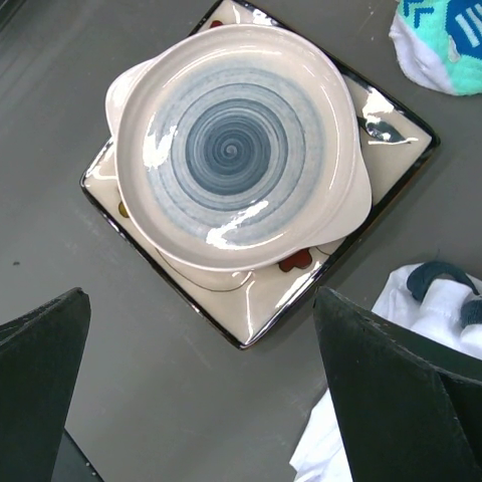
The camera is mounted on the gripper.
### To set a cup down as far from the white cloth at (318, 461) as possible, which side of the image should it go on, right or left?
Left.

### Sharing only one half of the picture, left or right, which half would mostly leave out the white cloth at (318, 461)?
Left.

